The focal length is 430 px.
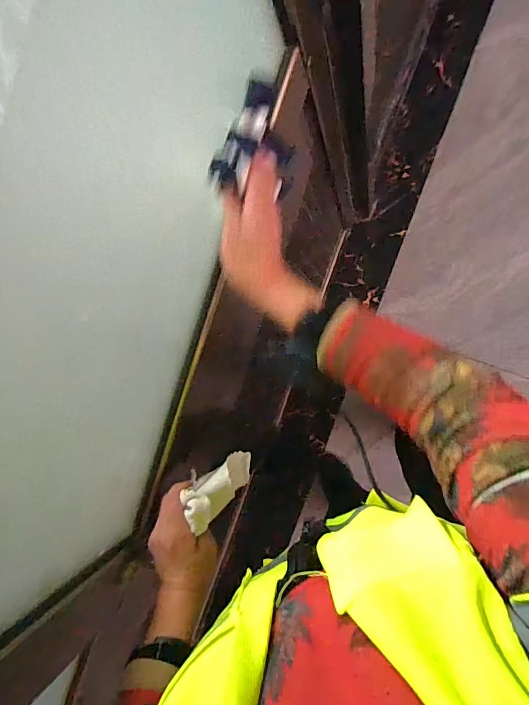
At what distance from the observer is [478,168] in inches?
51.02

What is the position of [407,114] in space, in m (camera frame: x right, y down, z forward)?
(0.430, -0.712, 1.297)

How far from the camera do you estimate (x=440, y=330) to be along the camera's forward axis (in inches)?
53.39

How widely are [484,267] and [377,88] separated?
60.9 centimetres

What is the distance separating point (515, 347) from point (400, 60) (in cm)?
90.1

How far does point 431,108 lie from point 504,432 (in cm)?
133.1

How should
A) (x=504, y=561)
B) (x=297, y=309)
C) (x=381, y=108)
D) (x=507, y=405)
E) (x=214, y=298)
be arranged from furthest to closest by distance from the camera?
(x=381, y=108), (x=214, y=298), (x=297, y=309), (x=507, y=405), (x=504, y=561)

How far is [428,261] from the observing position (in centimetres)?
135.7

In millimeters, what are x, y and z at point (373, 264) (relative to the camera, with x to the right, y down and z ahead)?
(349, -280, 1380)

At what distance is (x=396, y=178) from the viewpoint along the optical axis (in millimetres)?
1333

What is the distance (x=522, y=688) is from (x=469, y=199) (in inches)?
54.71

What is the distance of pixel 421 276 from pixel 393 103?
0.514 meters

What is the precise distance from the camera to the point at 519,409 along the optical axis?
309 millimetres

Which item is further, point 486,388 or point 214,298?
point 214,298

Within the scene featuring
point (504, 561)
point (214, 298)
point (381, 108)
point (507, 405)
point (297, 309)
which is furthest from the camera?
point (381, 108)

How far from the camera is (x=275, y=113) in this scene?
1.619 ft

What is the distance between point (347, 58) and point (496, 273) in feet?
2.972

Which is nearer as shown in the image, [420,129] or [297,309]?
[297,309]

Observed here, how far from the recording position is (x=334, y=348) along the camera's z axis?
0.396m

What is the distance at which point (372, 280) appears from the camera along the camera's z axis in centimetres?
138.0

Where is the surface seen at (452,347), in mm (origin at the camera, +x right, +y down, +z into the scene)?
(585, -16, 1343)

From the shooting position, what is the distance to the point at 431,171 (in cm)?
133.4
